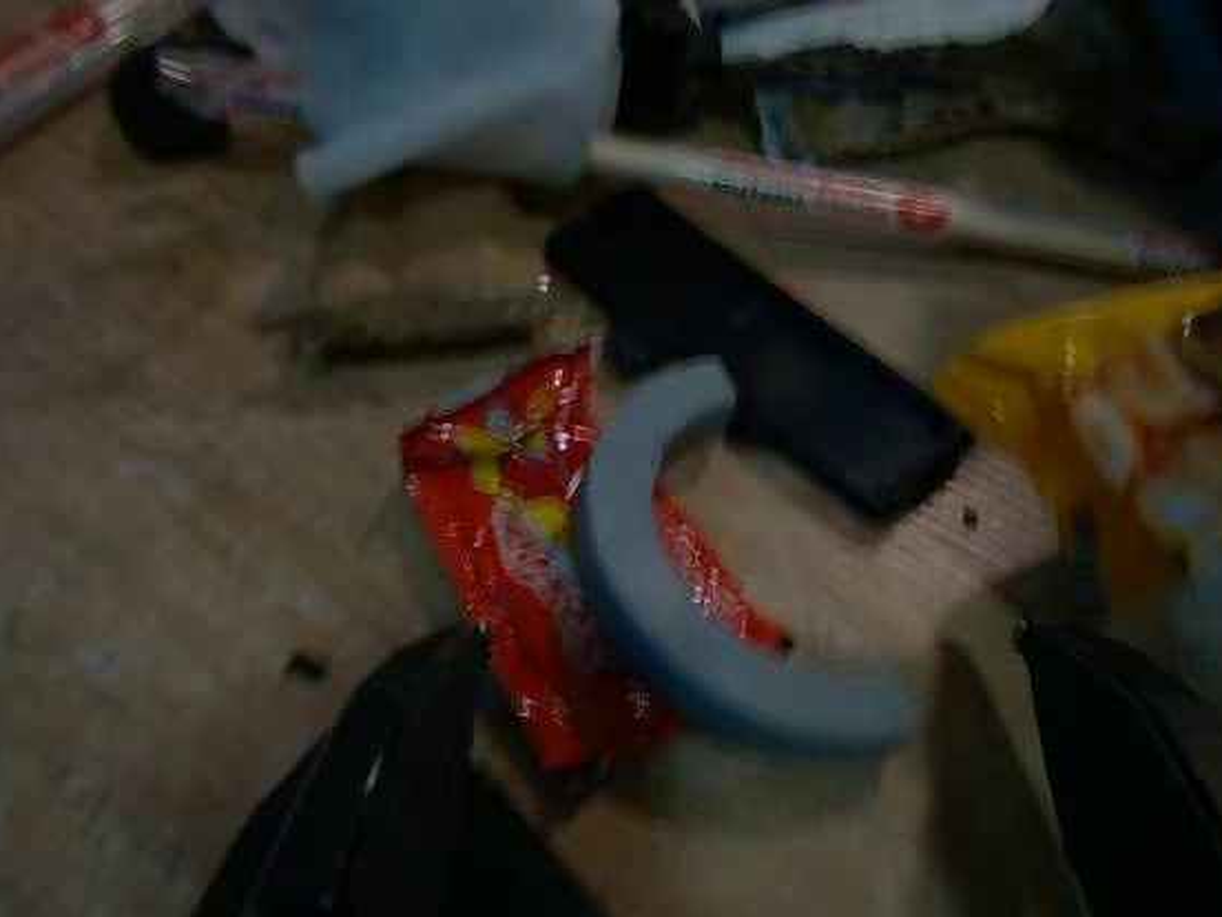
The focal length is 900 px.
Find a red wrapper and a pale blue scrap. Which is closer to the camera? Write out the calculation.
Red wrapper: pixel (541, 559), depth: about 15.0 cm
Pale blue scrap: pixel (432, 78), depth: about 18.5 cm
Comparison: 15.0 < 18.5
Closer: red wrapper
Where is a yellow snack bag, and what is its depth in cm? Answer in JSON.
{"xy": [1183, 433], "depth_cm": 12.7}
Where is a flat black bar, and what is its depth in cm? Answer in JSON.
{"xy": [753, 368], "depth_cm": 18.4}
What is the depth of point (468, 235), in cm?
19.3
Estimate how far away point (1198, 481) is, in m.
0.125
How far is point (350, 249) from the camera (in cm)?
18.8
